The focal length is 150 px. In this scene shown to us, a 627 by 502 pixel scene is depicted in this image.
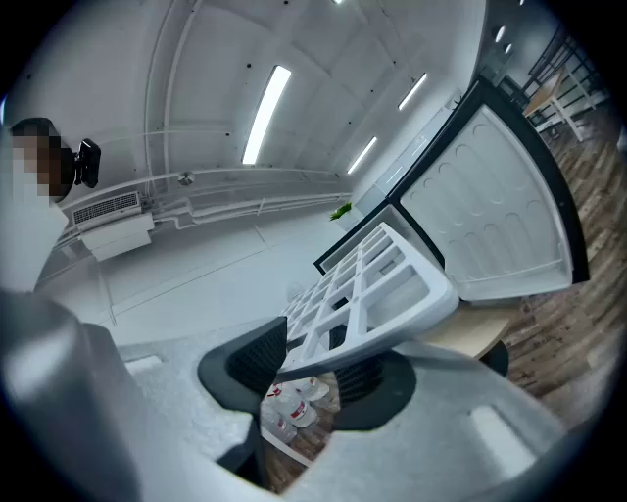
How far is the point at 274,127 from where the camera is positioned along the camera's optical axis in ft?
7.468

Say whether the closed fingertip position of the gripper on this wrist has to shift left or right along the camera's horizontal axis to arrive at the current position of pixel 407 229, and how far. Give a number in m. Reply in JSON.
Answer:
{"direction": "right", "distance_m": 0.374}

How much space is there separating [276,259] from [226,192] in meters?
1.641

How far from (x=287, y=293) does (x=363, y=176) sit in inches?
176.12

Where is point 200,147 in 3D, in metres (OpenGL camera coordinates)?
(-1.746, 1.569, -1.690)

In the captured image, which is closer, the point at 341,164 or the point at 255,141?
the point at 255,141

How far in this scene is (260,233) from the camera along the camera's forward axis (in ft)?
9.206

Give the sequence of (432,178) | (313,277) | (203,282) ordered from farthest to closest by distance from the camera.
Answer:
(313,277) > (203,282) > (432,178)

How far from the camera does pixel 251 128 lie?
1.303 metres

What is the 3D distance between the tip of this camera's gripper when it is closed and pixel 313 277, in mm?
2725

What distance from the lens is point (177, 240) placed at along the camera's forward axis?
1.926 meters

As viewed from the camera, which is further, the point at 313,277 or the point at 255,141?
the point at 313,277

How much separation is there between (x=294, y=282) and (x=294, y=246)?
32.70 inches

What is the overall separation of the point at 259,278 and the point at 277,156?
2637mm

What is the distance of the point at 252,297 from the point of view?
2087 mm

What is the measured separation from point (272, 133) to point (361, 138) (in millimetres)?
3157

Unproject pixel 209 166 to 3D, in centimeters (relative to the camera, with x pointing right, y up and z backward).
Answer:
(-179.6, 142.9, -205.1)

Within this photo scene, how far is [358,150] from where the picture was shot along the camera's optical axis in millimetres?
4288

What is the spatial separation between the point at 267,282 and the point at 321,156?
3.649 metres

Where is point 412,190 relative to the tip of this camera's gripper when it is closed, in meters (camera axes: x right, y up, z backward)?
(0.296, 0.221, -0.258)

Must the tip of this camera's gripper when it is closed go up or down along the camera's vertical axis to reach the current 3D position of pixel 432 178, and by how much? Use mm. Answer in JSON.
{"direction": "up", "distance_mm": 234}

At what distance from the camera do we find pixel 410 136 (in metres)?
3.324

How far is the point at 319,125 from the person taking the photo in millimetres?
2835

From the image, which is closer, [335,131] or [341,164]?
[335,131]

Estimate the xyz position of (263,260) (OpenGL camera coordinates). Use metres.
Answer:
(-0.882, -0.203, -2.524)

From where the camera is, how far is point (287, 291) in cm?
236.3

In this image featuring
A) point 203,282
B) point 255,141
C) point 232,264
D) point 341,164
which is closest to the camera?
point 255,141
